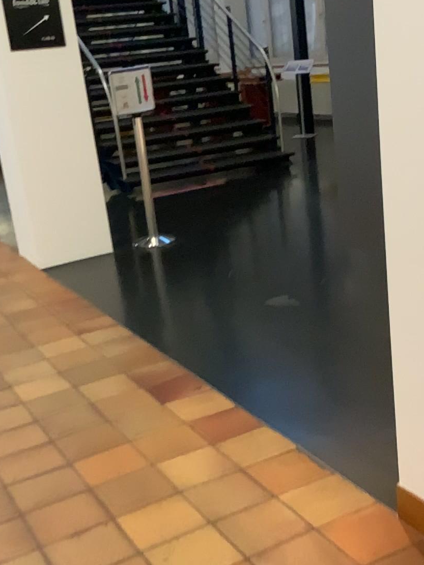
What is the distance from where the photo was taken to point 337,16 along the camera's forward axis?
229 centimetres

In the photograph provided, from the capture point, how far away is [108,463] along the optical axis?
3.22 meters

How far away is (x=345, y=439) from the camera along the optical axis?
3147mm

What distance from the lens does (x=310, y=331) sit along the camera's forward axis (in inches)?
170

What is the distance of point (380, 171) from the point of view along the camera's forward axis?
88.5 inches

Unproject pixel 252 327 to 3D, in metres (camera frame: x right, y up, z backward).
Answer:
(0.22, -0.24, -4.50)

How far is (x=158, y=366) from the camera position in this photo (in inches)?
163

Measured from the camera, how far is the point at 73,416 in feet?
12.1

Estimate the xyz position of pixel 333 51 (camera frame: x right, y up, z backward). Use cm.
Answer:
(35, 66, -234)

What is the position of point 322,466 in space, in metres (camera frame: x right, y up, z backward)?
(0.40, -0.67, -2.98)

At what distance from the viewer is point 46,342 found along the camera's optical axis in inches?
184

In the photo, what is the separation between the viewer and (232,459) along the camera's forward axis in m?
3.13
